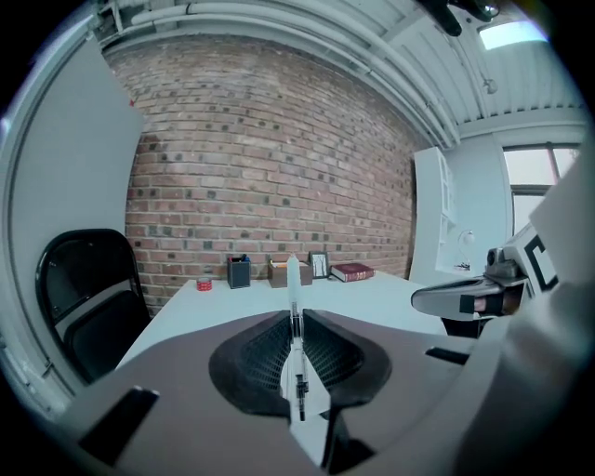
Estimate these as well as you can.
the point at (249,140) distance from viewpoint:
611 millimetres
farther target (the point at (201,310), the point at (401,207)):
the point at (401,207)
distance from camera to the point at (201,340):
53 millimetres
distance camera to the point at (237,185):
619 millimetres
